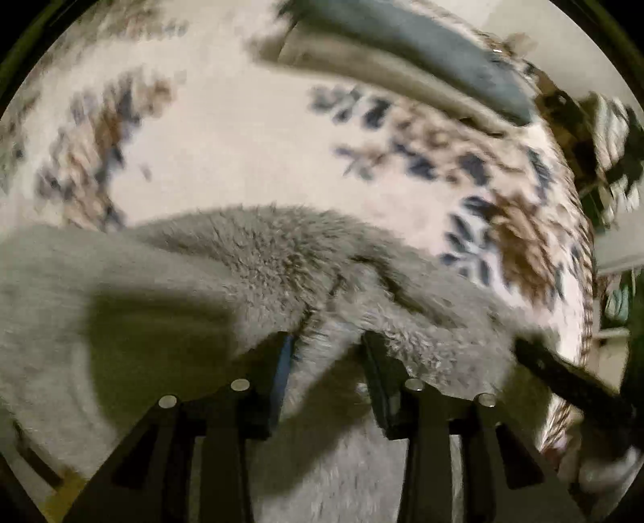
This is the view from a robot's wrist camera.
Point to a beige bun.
I don't see the beige bun anywhere in the frame.
What's the distance to point (359, 134) from the camera position?
It's 7.2 inches away.
What's the z-distance of point (488, 195) from the camera?
Estimated at 8.4 inches.
